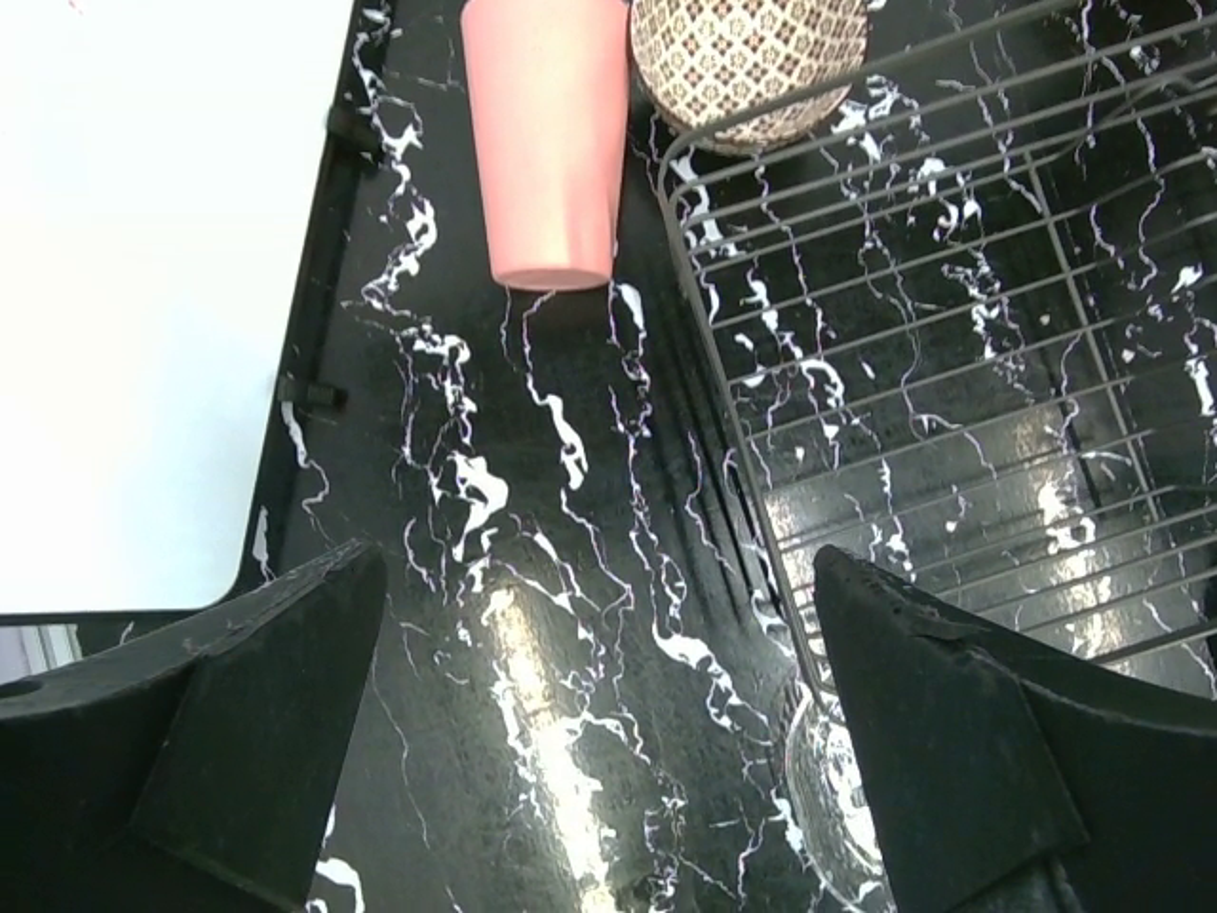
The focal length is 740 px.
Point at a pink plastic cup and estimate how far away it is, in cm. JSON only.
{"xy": [546, 71], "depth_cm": 33.8}
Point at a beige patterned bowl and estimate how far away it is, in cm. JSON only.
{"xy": [712, 58], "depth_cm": 33.4}
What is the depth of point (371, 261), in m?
0.41
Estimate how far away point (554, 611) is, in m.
0.40
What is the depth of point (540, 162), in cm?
34.4
